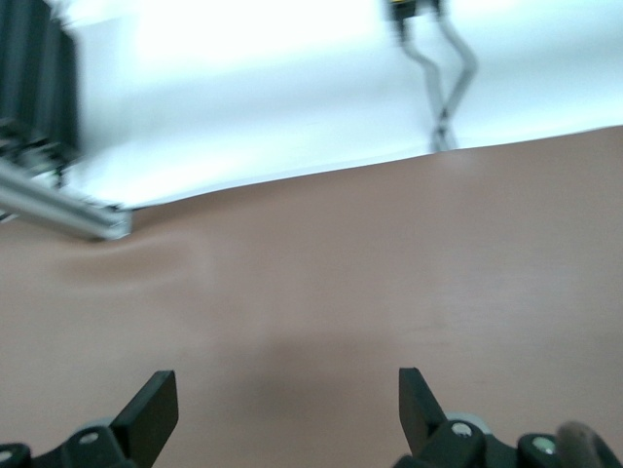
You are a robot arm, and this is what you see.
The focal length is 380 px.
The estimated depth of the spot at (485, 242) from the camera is 449 millimetres.
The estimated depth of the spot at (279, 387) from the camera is 450 millimetres.
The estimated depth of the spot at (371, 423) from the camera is 424 millimetres.
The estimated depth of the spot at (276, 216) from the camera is 504 millimetres.
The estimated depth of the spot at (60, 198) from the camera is 452 millimetres.
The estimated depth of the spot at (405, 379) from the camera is 143 millimetres.
